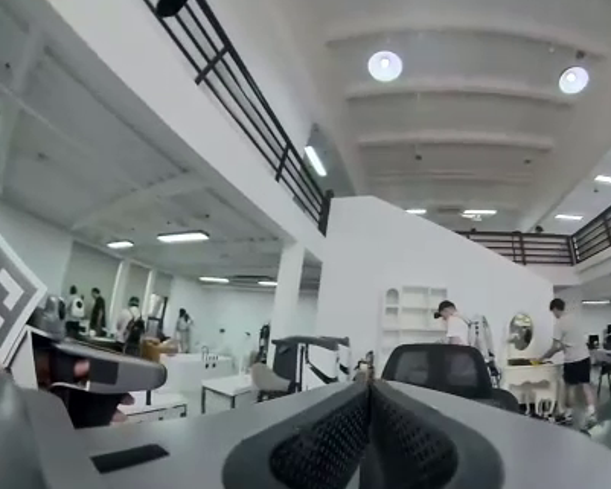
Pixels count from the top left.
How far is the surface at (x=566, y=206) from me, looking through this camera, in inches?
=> Roughly 168.0 inches.
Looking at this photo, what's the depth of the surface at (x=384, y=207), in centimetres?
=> Roughly 428.9 centimetres.
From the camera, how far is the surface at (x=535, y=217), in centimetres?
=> Roughly 524.2 centimetres.
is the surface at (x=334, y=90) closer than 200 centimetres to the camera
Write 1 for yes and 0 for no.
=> 0
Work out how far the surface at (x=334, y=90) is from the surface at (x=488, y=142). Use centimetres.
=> Roughly 435.2 centimetres.
